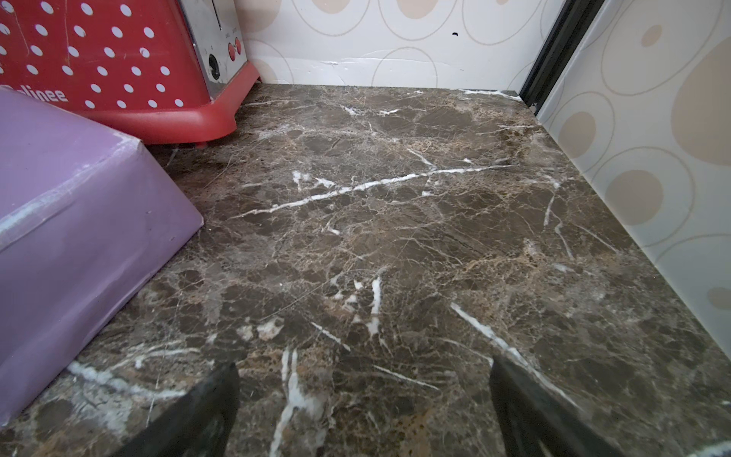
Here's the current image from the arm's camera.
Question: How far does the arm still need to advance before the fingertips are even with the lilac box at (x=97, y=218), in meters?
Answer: ~0.060 meters

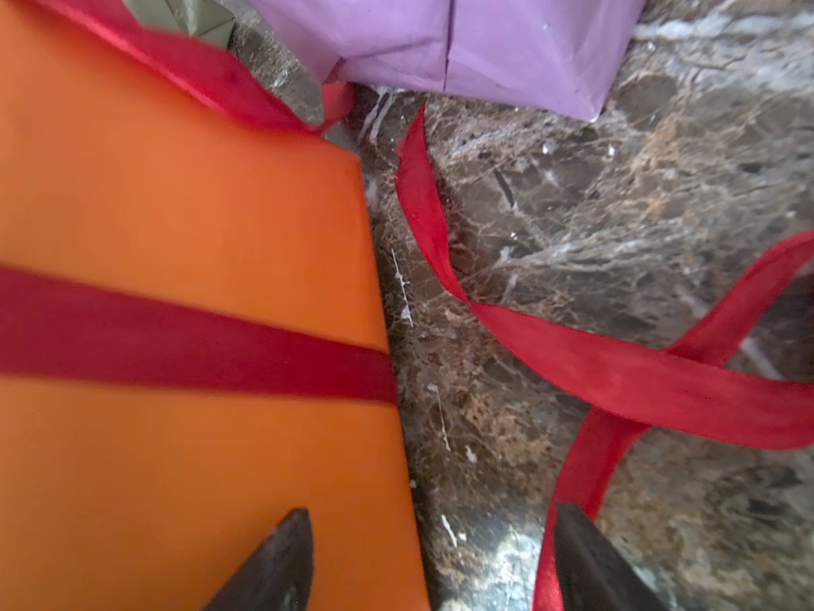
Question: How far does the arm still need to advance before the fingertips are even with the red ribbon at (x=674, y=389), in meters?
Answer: ~0.014 meters

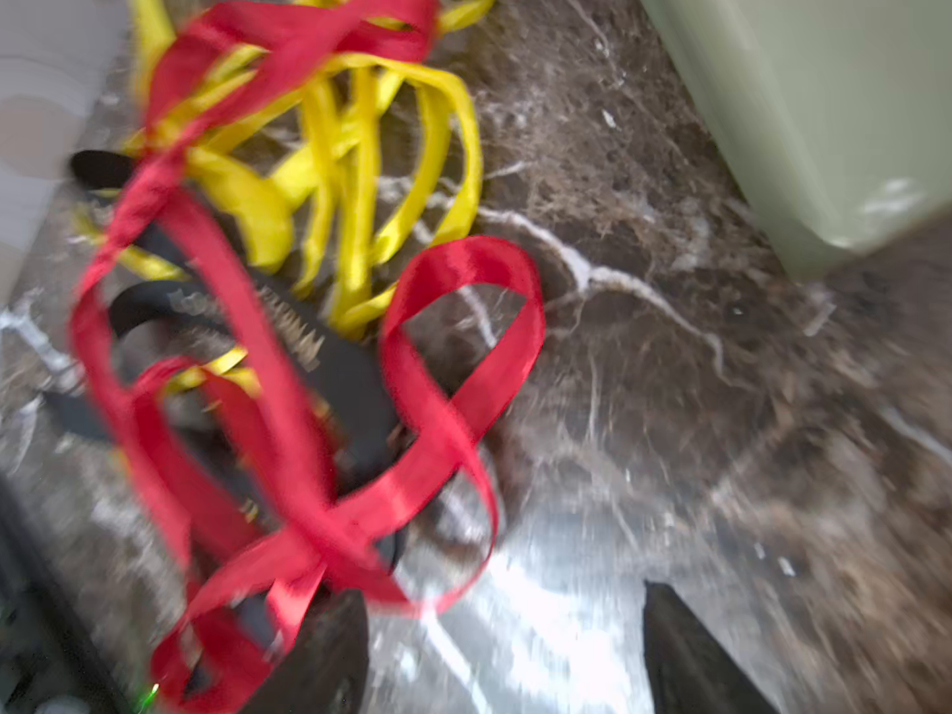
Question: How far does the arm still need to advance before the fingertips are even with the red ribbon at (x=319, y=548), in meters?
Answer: ~0.068 meters

